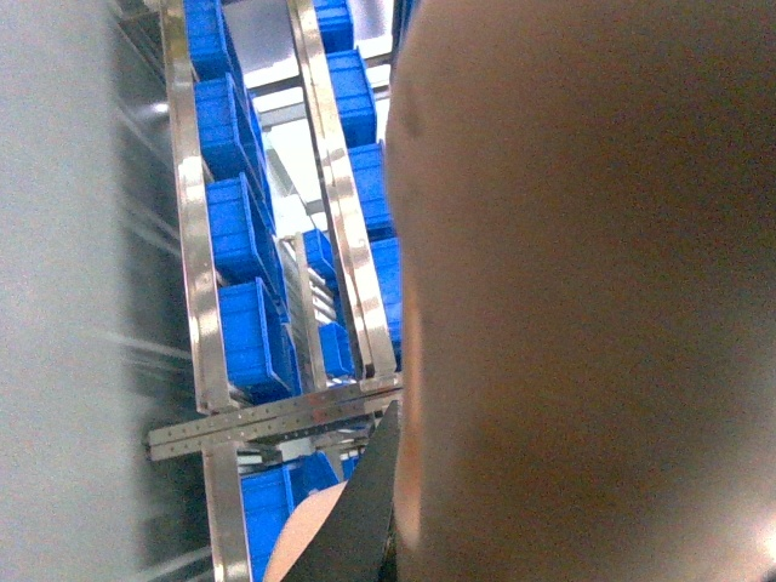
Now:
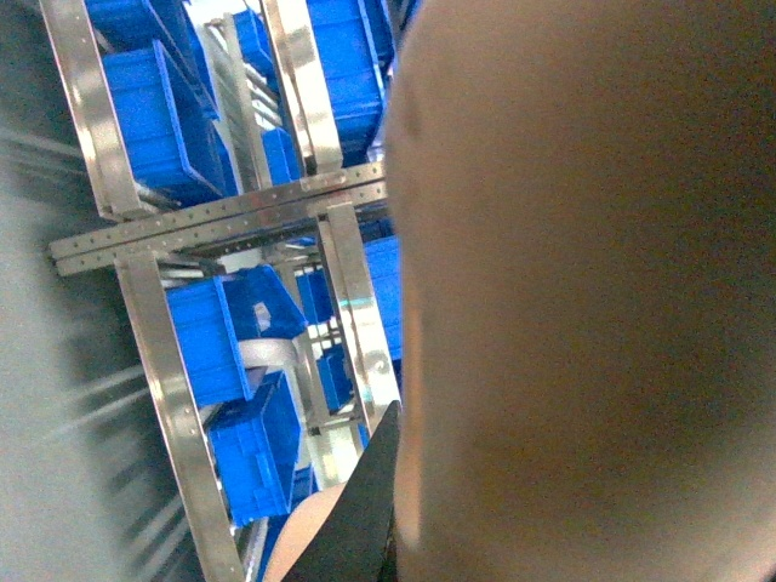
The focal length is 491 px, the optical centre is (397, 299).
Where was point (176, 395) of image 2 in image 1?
[236, 579]
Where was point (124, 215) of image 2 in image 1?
[215, 409]
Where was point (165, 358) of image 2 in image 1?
[232, 540]
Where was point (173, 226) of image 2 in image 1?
[252, 419]
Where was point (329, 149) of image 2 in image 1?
[385, 356]
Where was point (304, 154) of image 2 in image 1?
[365, 361]
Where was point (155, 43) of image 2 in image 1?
[257, 279]
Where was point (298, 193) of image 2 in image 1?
[358, 393]
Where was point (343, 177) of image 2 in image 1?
[396, 380]
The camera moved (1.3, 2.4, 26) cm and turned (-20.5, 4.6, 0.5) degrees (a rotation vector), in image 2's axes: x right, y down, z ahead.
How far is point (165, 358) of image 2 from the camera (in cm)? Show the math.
In image 1: (232, 540)
Lens distortion: small
With the camera's turn undone = (232, 540) rotated by (20.5, -4.6, -0.5) degrees = (207, 353)
Shift in x = 207 - 165 = 42 px
Pixels from centre = 207 - 397 = -190 px
Depth = (focal length * move right - pixels from centre * move ahead) / shift = (491 * 1.3 - (-190) * 26) / 42 = (638.3 - (-4940)) / 42 = 5578.3 / 42 = 132.8 cm
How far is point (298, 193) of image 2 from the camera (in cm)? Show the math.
In image 1: (358, 393)
Lens distortion: small
With the camera's turn undone = (358, 393) rotated by (20.5, -4.6, -0.5) degrees = (318, 216)
Shift in y = 216 - 193 = 23 px
Pixels from centre = 216 - 299 = -83 px
Depth = (focal length * move down - pixels from centre * move ahead) / shift = (491 * 2.4 - (-83) * 26) / 23 = (1178.4 - (-2158)) / 23 = 3336.4 / 23 = 145.1 cm
